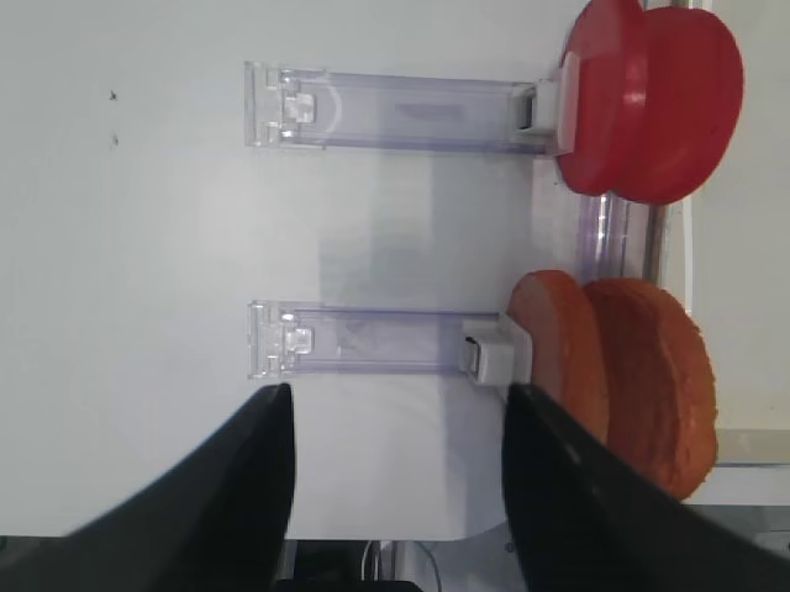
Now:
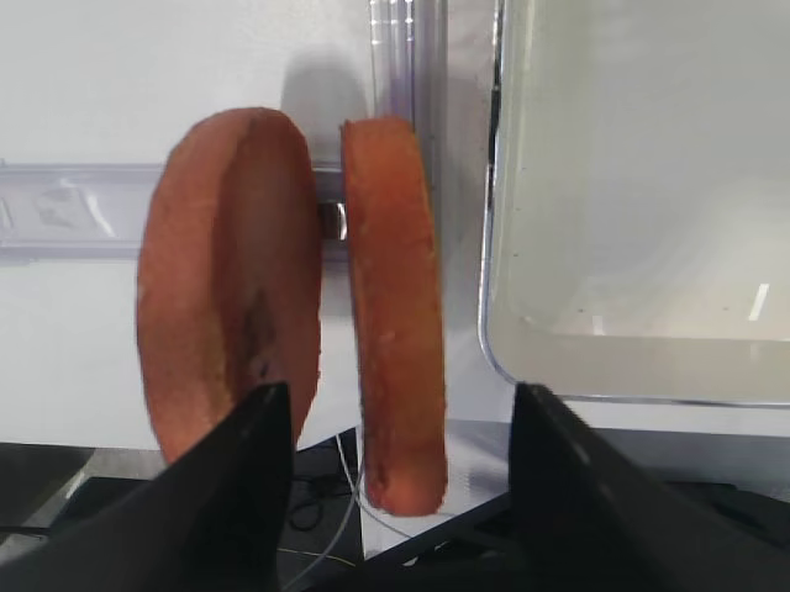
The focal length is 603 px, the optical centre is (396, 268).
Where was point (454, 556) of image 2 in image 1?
out of view
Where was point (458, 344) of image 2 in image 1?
hidden
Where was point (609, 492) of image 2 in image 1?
on the gripper
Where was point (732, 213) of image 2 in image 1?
[768, 344]
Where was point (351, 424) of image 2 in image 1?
hidden
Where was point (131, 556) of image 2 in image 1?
on the gripper
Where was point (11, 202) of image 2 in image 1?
[320, 333]
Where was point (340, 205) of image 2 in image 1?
hidden
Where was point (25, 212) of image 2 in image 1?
[327, 340]
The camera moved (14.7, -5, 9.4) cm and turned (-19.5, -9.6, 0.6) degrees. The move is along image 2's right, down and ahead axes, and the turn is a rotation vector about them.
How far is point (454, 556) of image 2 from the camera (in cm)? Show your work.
Match in image 1: out of view, so can't triangulate
Depth by eye ≈ 40.2 cm
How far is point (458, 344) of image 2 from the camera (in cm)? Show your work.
Match in image 1: hidden, so can't triangulate
Depth by eye ≈ 22.5 cm
